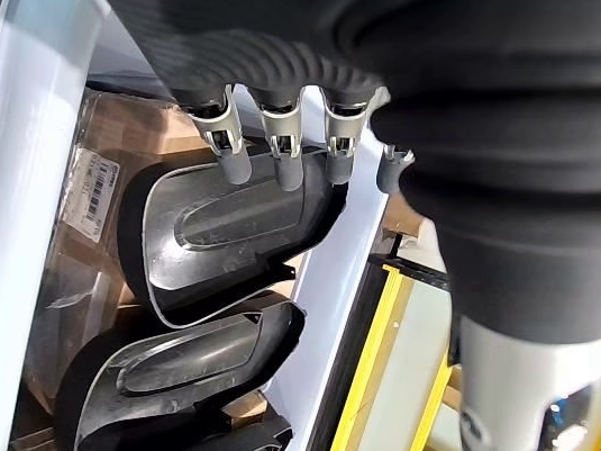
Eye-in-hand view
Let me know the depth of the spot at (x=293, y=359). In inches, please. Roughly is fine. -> 21 in
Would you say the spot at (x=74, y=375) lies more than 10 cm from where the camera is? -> Yes
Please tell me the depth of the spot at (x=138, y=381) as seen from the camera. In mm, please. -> 344 mm
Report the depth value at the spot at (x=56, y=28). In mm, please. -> 145 mm
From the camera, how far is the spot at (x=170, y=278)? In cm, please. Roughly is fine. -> 34 cm
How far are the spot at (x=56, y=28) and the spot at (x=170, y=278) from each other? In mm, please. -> 230 mm
